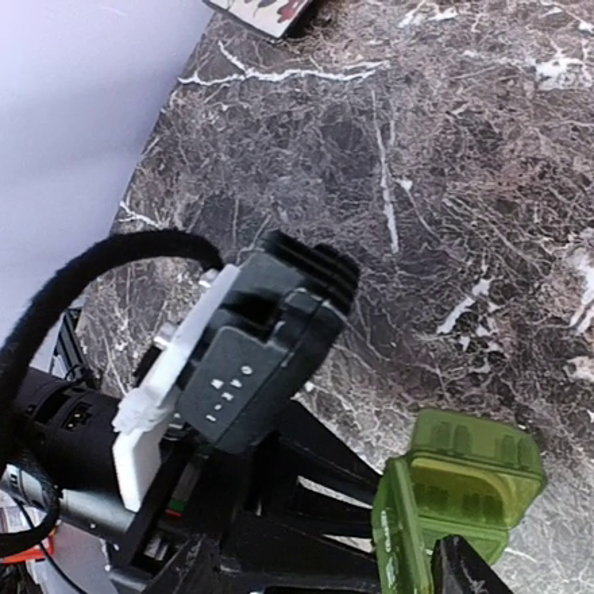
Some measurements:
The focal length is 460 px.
To move the green pill organizer at x=469, y=478 farther from the frame's centre, would a right or left pan of the camera help?
A: left
B: right
-> A
Which way does the green pill organizer at x=469, y=478 travel if it's shoved inward, toward the photo's middle, right or left?
A: right
B: left
-> B
